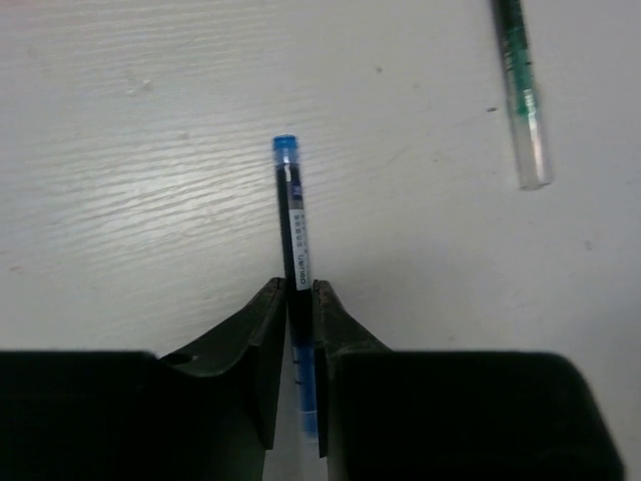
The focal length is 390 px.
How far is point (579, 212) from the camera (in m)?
0.172
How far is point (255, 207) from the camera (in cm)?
15.1
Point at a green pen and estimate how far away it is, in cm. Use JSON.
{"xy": [533, 160], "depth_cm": 16.7}
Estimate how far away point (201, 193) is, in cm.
14.8
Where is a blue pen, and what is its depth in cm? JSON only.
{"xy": [298, 280], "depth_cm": 14.9}
